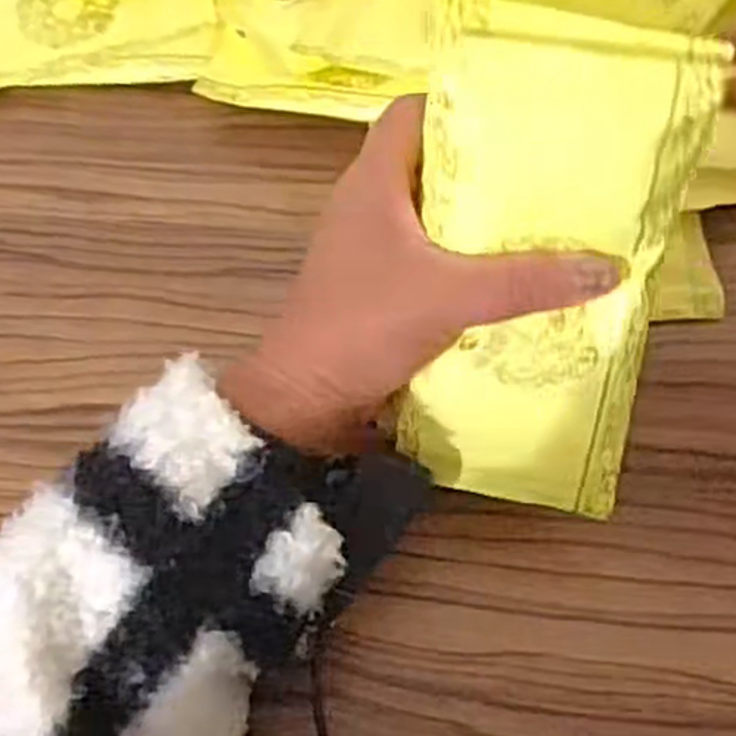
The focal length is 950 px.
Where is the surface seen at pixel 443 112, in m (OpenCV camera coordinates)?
(0.025, -0.084, 0.315)

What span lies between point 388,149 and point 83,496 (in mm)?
170

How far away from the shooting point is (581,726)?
1.213 feet

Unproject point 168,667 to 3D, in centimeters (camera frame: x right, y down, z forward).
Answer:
(-6.5, 9.8, 30.8)

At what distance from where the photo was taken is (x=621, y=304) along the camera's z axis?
334mm

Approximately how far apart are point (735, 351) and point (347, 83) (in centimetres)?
24.1

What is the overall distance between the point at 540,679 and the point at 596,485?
0.082 metres

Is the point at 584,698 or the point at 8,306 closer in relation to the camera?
the point at 584,698

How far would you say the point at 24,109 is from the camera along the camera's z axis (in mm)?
548

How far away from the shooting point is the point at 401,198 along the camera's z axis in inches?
13.84

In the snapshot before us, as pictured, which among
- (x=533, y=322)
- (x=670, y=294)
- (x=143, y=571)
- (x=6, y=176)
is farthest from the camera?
(x=6, y=176)

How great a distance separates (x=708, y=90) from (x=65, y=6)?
0.419 m

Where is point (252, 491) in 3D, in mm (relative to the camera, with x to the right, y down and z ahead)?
(-38, 41, 316)

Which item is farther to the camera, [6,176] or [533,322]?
[6,176]

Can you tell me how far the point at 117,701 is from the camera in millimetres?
308

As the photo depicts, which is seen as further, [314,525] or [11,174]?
[11,174]

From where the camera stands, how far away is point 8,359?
0.477 m

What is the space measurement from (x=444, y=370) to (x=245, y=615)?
0.115 meters

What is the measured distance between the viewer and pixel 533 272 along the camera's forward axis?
32.6 centimetres

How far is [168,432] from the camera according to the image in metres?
0.326

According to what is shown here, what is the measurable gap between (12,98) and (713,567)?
454 millimetres

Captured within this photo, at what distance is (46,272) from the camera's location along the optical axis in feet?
1.636

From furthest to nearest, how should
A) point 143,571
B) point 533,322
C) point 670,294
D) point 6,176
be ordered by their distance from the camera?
point 6,176 → point 670,294 → point 533,322 → point 143,571
